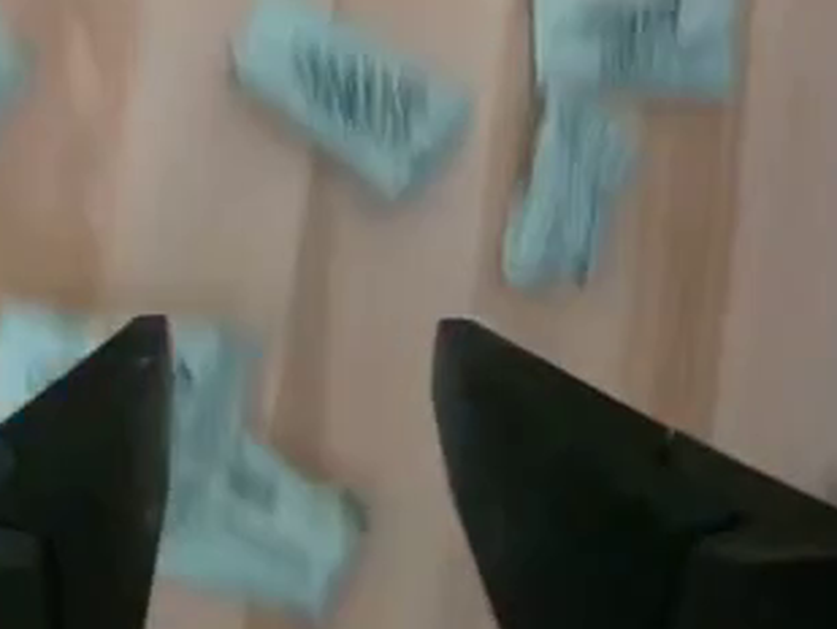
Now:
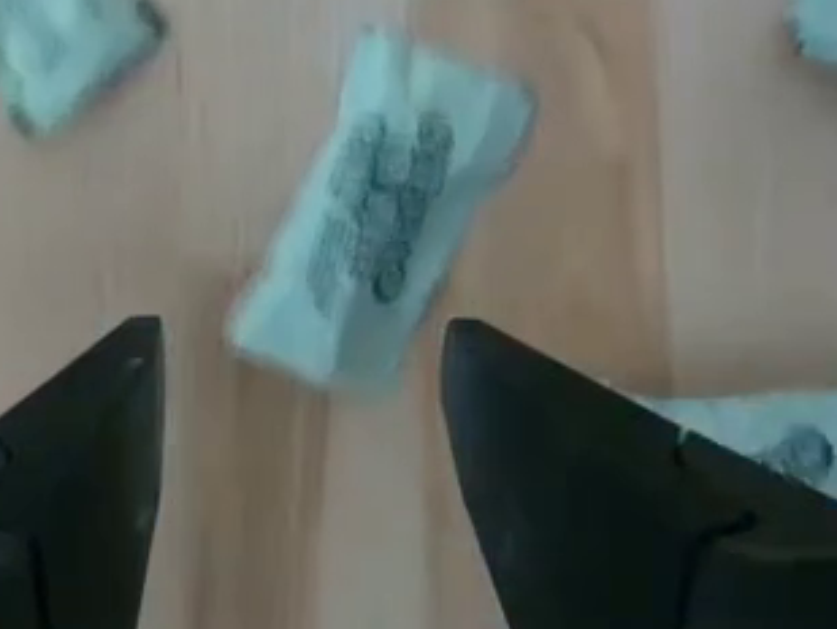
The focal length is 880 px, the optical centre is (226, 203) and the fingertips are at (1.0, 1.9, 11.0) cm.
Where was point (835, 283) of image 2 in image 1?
[230, 256]
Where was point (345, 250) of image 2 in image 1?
out of view
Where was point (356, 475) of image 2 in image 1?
out of view
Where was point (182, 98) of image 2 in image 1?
out of view
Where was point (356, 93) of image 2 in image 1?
out of view
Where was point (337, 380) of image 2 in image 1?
out of view
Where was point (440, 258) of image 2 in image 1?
out of view
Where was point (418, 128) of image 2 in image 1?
out of view
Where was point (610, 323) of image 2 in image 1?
[58, 254]
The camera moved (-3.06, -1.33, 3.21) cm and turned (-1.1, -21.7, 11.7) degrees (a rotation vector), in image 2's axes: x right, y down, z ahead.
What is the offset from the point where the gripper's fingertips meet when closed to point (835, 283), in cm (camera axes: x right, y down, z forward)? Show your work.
Same point in image 1: (230, 256)
Lens distortion: small
Corrected for the turn = (230, 256) rotated by (1.1, 21.7, -11.7) degrees = (588, 204)
Shift in x = 588 - 835 = -247 px
Pixels from centre = 588 - 226 = 362 px
Depth = (focal length × move right - pixels from centre × move ahead) / shift = (880 × (-3.06) - 362 × 3.21) / (-247) = (-2692.8 - 1162.02) / (-247) = -3854.82 / (-247) = 15.6 cm
Right of the camera = (x - centre x) × depth / focal length = (835 - 226) × 15.6 / 880 = 10.8 cm
Down from the camera = (y - centre y) × depth / focal length = (283 - 203) × 15.6 / 880 = 1.4 cm
From the fingertips = (right, down, depth) - fingertips = (10.8, 1.4, 15.6) - (1.0, 1.9, 11.0) = (9.8, -0.5, 4.6) cm
Would the fingertips close on that exact spot? no
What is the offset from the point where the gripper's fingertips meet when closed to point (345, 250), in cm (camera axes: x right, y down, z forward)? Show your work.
Same point in image 1: out of view, so can't triangulate
Depth ≈ 15.4 cm
Right of the camera = (x - centre x) × depth / focal length = (345 - 226) × 15.4 / 880 = 2.1 cm
Down from the camera = (y - centre y) × depth / focal length = (250 - 203) × 15.4 / 880 = 0.8 cm
From the fingertips = (right, down, depth) - fingertips = (2.1, 0.8, 15.4) - (1.0, 1.9, 11.0) = (1.1, -1.1, 4.4) cm
Would the fingertips close on that exact spot? no
